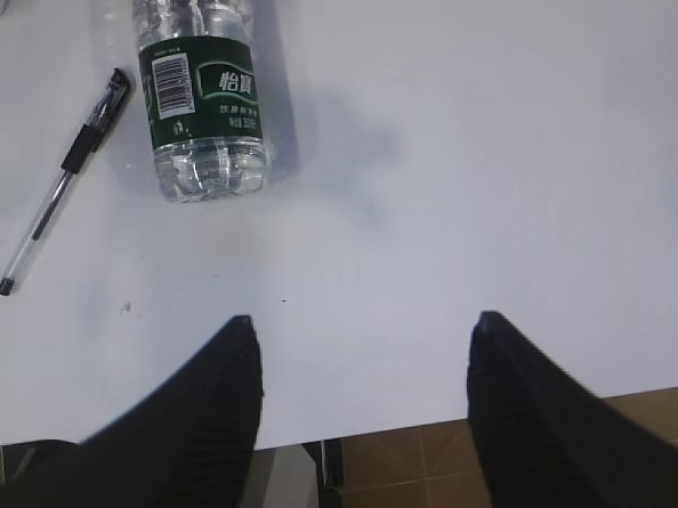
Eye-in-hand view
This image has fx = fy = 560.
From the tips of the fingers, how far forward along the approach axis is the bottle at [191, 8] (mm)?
218
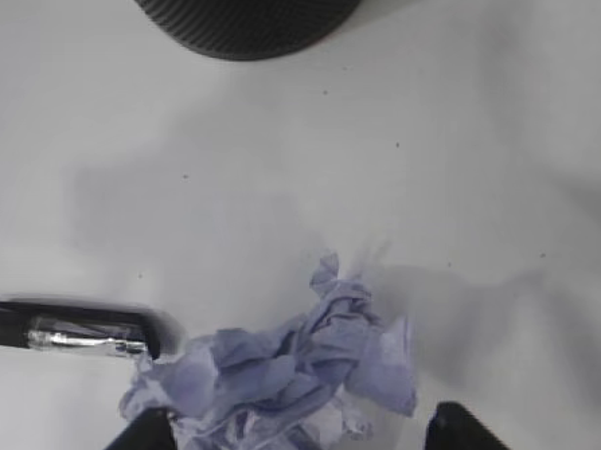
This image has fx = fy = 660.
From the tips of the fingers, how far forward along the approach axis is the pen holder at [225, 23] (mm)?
72
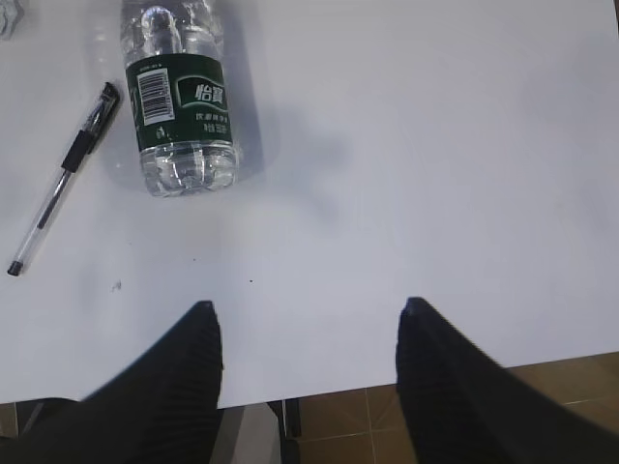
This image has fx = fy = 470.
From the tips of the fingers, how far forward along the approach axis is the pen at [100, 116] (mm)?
241
